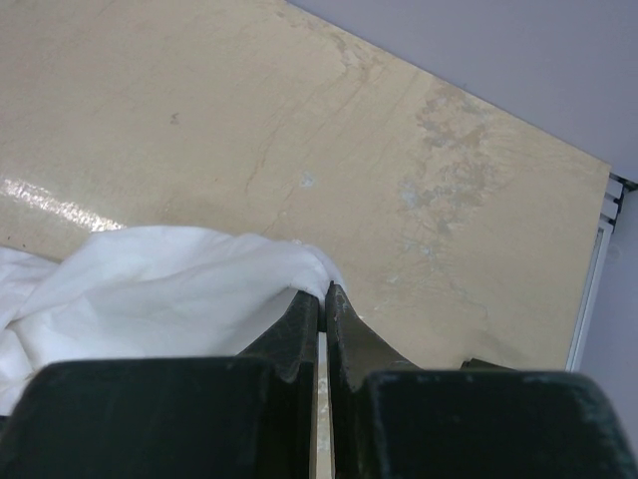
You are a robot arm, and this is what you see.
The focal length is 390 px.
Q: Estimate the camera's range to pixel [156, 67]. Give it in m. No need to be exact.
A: Roughly 0.39 meters from the viewpoint.
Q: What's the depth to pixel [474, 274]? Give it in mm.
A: Pixel [474, 274] sits about 420 millimeters away.
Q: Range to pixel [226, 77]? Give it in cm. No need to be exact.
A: About 40 centimeters.
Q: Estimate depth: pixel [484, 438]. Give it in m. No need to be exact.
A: I'd say 0.03 meters.
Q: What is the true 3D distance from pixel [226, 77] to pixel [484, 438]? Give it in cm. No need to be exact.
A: ~43 centimeters
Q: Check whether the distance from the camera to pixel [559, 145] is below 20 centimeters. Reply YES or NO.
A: NO
